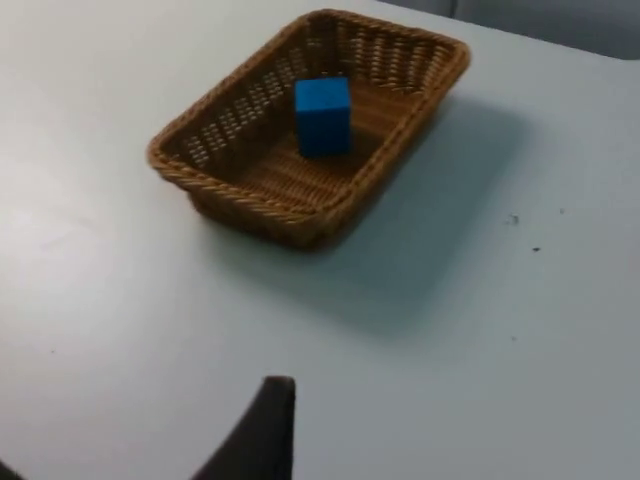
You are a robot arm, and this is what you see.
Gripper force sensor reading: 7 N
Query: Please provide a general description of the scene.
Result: A brown woven basket stands on a pale, smooth surface and holds a single blue block. A few small dark specks are visible on the surface to the right of the basket. Dark gripper parts appear at the lower edge of the view.
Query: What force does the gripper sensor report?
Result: 7 N
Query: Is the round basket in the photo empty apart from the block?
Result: The basket is not round but roughly rectangular, and the block is the only object visible inside it.
Query: depth from camera for the cube at pixel <322, 114>
A rough figure will do.
Result: 547 mm.
Query: how far away is the basket at pixel <255, 200> from the camera in this shot
A rough figure will do.
Result: 465 mm.
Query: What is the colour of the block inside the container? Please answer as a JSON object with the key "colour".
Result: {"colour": "blue"}
